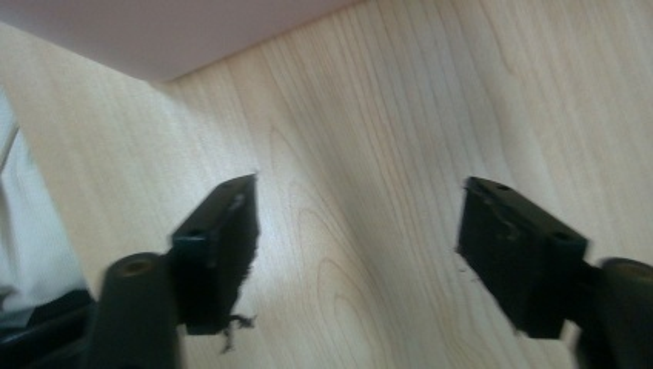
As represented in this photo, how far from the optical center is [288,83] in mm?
176

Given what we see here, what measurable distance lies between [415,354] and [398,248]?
0.202ft

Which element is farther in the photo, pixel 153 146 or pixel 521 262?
pixel 153 146

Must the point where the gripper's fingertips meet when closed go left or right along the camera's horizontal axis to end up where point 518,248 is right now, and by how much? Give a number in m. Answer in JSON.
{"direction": "right", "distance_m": 0.034}

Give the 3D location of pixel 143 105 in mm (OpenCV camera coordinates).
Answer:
(-96, -42, 176)

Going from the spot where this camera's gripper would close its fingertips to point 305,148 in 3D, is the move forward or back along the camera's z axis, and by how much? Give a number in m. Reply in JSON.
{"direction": "forward", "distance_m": 0.066}

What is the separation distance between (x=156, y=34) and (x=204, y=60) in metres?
0.044

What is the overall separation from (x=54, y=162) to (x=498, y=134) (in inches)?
9.35

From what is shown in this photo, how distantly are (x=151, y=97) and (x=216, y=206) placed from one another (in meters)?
0.126

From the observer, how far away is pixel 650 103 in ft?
0.586

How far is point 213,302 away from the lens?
7.1 centimetres

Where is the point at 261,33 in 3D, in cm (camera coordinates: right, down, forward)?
(-3.1, -7.3, 16.2)

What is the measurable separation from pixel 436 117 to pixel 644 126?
113mm

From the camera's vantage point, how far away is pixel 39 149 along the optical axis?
177mm

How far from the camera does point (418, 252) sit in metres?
0.182

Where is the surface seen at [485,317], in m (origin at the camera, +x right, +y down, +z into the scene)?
(0.089, 0.075, 0.186)

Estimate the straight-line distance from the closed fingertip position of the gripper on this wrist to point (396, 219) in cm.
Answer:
7.6

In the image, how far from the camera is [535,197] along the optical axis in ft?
0.595

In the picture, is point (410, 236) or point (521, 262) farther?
point (410, 236)

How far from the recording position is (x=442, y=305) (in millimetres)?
185

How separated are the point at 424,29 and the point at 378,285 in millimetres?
139

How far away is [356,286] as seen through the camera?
0.183 meters

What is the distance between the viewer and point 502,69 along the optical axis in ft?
0.578

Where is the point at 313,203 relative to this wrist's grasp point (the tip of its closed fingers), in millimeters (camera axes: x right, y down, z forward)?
(-16, 4, 68)

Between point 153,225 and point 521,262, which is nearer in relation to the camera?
point 521,262
